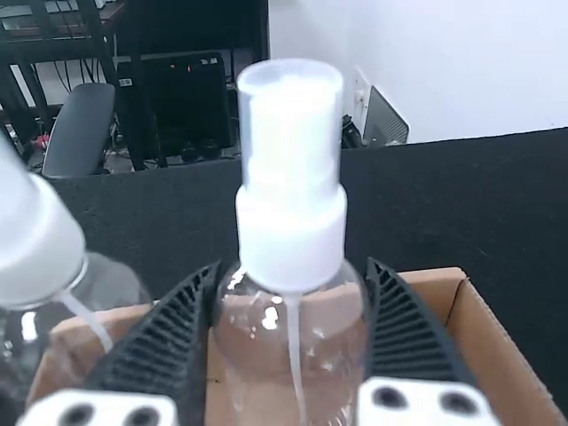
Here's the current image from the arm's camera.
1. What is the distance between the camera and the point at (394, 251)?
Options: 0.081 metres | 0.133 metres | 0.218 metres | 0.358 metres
0.218 metres
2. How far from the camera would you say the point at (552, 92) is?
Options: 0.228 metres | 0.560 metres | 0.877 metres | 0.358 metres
0.560 metres
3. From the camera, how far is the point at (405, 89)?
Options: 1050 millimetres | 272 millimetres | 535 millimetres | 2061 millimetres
1050 millimetres
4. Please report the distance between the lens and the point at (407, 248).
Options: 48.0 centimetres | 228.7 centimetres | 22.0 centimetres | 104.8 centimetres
22.0 centimetres
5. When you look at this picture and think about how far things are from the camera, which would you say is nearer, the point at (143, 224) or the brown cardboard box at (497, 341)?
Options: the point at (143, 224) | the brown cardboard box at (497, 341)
the brown cardboard box at (497, 341)
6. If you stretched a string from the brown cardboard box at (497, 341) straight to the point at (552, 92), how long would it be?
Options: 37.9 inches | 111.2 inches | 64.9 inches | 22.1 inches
22.1 inches
